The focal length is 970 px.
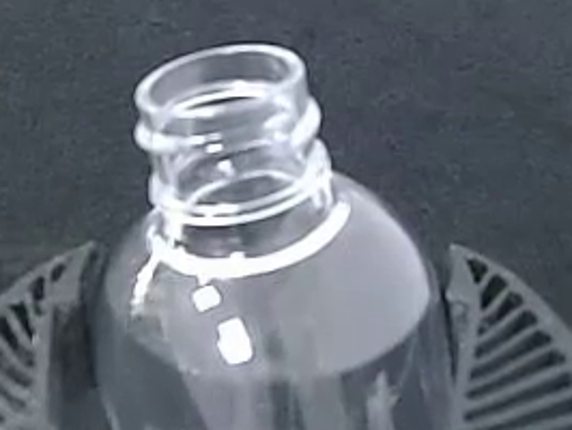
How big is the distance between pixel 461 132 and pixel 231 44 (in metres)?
0.08

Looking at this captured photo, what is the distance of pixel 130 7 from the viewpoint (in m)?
0.34

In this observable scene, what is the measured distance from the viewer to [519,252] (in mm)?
284

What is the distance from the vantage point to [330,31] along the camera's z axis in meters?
0.33

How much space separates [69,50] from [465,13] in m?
0.14

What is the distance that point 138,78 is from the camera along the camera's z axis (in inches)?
12.46

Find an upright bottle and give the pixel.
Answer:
(265, 319)

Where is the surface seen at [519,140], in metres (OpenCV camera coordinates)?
(0.073, -0.023, 0.308)

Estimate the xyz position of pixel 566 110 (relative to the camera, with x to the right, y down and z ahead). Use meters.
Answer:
(0.091, -0.034, 0.316)

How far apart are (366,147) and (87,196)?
0.09 metres

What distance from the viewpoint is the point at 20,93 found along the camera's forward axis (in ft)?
1.02

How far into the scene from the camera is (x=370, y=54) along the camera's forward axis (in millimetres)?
327

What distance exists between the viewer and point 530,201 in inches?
11.62

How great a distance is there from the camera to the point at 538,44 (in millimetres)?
333

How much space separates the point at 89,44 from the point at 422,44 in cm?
11.4
